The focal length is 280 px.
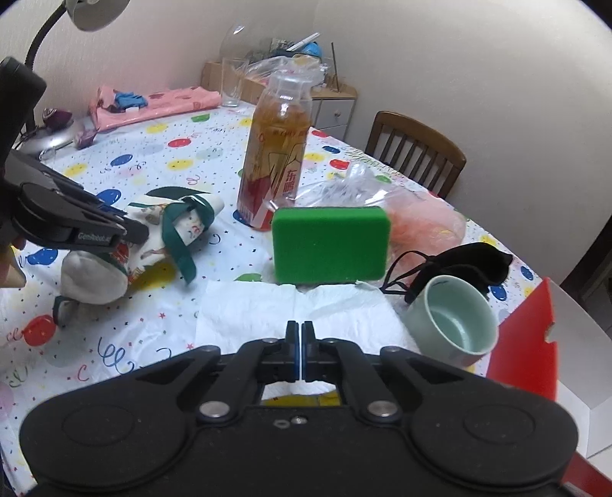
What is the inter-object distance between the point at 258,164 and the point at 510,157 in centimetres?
110.1

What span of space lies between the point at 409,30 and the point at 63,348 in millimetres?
1397

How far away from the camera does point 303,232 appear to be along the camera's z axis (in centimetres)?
25.2

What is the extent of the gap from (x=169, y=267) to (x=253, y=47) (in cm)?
100.2

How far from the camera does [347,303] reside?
24.1 cm

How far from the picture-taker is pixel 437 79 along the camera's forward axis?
35.19 inches

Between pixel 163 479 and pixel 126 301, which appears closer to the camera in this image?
pixel 163 479

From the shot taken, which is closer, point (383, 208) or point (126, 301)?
point (126, 301)

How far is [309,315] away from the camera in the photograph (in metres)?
0.239

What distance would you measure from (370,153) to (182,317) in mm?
1199

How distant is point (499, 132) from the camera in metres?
0.844

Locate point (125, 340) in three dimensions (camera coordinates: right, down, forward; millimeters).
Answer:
(-151, 69, 206)

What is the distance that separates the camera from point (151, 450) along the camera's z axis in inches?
1.50

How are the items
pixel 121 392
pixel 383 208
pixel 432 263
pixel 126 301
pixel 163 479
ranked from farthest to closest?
1. pixel 383 208
2. pixel 432 263
3. pixel 126 301
4. pixel 121 392
5. pixel 163 479

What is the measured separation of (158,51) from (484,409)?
1.039m

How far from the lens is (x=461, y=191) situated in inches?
42.10

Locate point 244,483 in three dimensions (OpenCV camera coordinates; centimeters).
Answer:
(-0.9, 3.6, 3.5)

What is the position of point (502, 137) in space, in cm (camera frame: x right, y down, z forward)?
(80.4, -49.3, 84.5)

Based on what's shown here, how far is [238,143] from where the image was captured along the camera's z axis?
20.79 inches

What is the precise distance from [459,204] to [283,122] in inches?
43.71

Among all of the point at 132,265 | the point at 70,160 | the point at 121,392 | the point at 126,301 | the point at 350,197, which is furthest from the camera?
the point at 70,160

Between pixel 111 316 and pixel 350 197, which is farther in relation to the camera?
pixel 350 197

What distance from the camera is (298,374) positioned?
0.311ft
